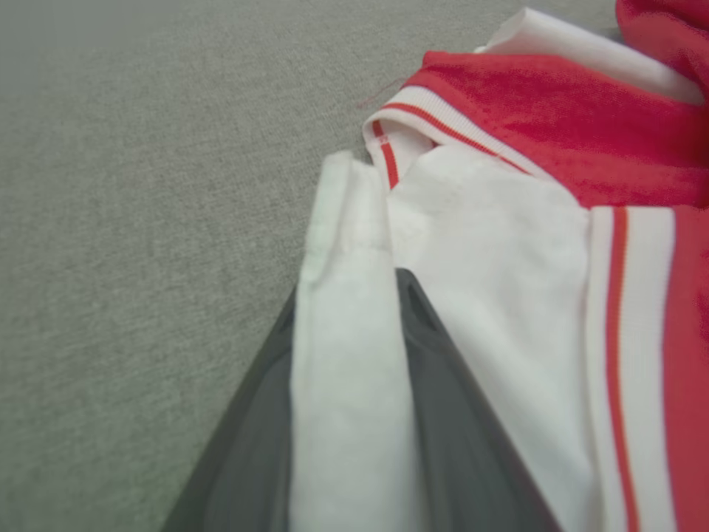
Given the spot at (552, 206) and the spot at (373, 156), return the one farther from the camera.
the spot at (373, 156)

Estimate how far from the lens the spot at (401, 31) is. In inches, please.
roughly 7.3in

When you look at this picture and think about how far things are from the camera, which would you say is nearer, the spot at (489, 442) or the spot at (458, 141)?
the spot at (489, 442)

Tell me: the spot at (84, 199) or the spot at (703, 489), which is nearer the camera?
the spot at (703, 489)

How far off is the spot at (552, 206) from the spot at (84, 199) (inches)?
roughly 6.0in

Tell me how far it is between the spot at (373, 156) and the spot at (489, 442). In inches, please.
roughly 3.9in

